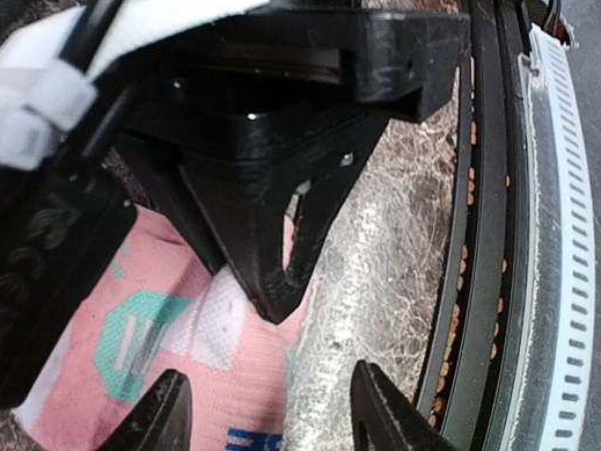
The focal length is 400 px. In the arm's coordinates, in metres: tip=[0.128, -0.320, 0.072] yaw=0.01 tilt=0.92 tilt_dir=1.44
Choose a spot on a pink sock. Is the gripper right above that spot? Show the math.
Pink sock: pixel (158, 314)
Spot straight below the gripper: (258, 380)
Offset right in the image ≈ -0.034 m
Offset up in the image ≈ 0.022 m
Image right, in the arm's axes = (cos(yaw), sin(yaw)) = (cos(0.01), sin(0.01)) = (1.000, 0.010)
Image up, in the arm's axes = (-sin(yaw), cos(yaw)) = (-0.010, 1.000)
Move = offset right × image right + offset up × image up = -0.034 × (1.000, 0.010) + 0.022 × (-0.010, 1.000) = (-0.034, 0.022) m
Target = tip + move = (0.128, -0.320) + (-0.034, 0.022) = (0.094, -0.298) m
Length of the move = √((-0.034)² + 0.022²) = 0.040 m
Lined up (within 0.02 m)? 0.040 ≥ 0.02, so no
